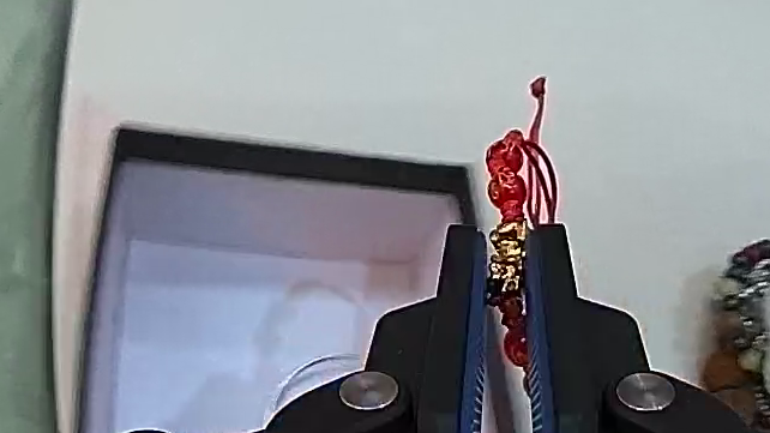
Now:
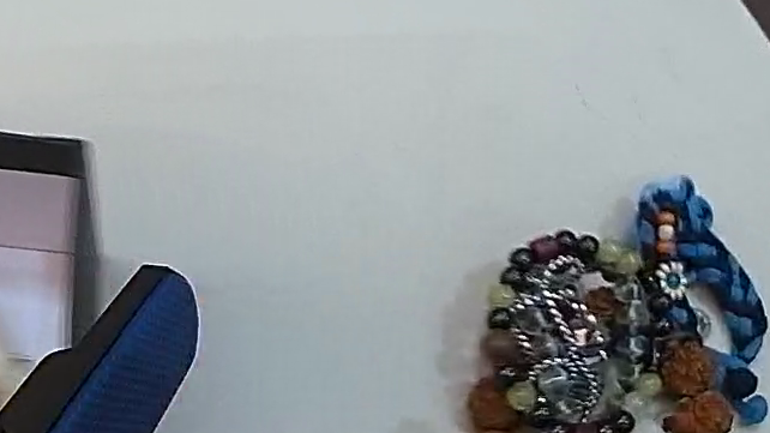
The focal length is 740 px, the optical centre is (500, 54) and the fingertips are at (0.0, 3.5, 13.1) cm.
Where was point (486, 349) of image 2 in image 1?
[713, 332]
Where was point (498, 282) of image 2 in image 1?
[722, 278]
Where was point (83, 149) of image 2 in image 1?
[465, 172]
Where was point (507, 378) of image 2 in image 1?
[736, 349]
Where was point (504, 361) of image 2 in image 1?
[735, 334]
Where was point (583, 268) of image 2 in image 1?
out of view
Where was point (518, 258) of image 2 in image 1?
[738, 259]
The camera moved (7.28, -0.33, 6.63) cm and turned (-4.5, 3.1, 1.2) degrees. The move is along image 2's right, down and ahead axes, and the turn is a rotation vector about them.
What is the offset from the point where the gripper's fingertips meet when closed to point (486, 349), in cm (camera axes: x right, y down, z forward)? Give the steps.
Same point in image 1: (713, 332)
Lens distortion: too large to triangulate
Depth by eye ≈ 21.3 cm
Right of the camera ≈ -0.4 cm
Down from the camera ≈ 9.0 cm
From the fingertips = (right, down, depth) - fingertips = (-0.4, 9.0, 21.3) - (0.0, 3.5, 13.1) = (-0.4, 5.5, 8.2) cm
Would the fingertips close on that exact spot? no
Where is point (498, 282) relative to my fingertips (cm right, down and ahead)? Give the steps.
Same point in image 1: (722, 278)
Lens distortion: too large to triangulate
Depth by eye ≈ 21.0 cm
Right of the camera ≈ -0.1 cm
Down from the camera ≈ 6.7 cm
From the fingertips = (right, down, depth) - fingertips = (-0.1, 6.7, 21.0) - (0.0, 3.5, 13.1) = (-0.1, 3.2, 7.9) cm
Would the fingertips close on that exact spot? no
